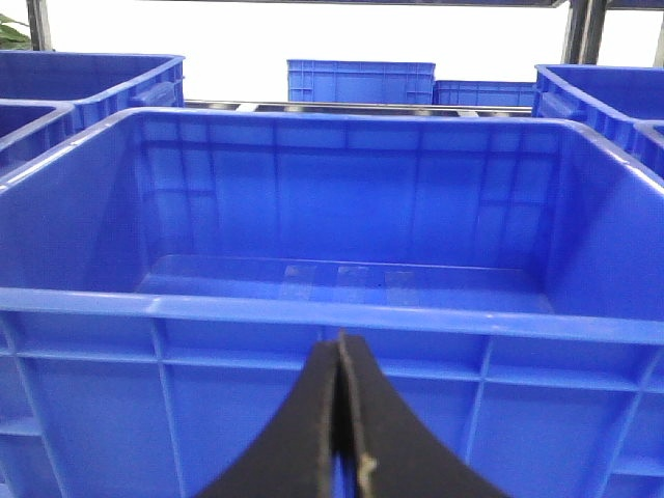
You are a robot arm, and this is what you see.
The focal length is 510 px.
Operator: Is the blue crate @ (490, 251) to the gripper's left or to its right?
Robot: Right.
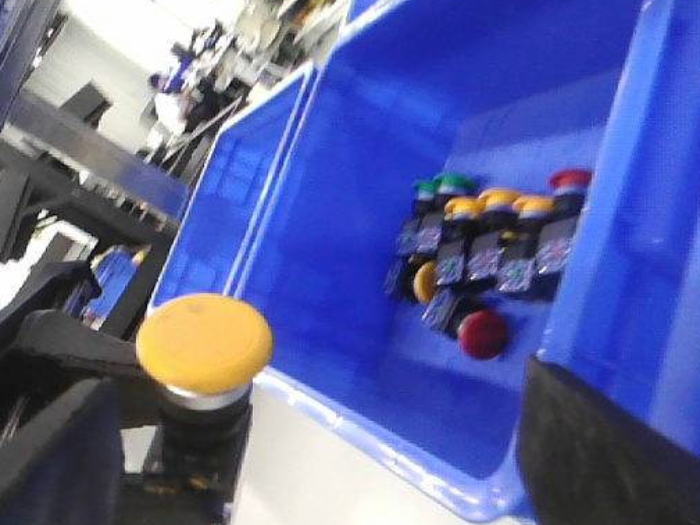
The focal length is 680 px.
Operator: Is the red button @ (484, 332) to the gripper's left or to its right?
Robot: Right.
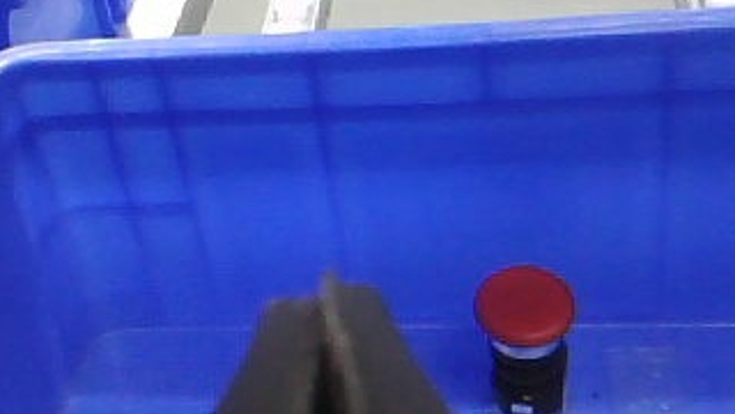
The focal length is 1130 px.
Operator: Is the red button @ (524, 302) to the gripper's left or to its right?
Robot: Right.
